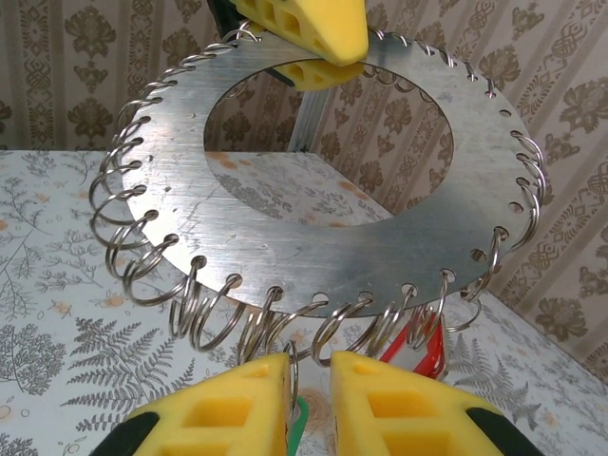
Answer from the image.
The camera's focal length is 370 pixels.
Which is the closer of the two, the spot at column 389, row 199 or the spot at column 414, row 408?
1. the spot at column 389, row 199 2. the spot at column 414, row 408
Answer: 2
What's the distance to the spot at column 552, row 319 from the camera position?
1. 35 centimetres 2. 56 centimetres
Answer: 2
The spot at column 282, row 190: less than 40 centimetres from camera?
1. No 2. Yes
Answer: 1
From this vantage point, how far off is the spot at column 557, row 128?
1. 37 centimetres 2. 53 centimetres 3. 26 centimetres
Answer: 2
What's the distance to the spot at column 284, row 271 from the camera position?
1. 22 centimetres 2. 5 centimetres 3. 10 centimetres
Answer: 3
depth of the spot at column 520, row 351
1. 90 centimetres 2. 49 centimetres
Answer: 2
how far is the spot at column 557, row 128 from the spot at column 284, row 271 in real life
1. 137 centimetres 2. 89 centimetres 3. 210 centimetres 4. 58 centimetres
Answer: 4
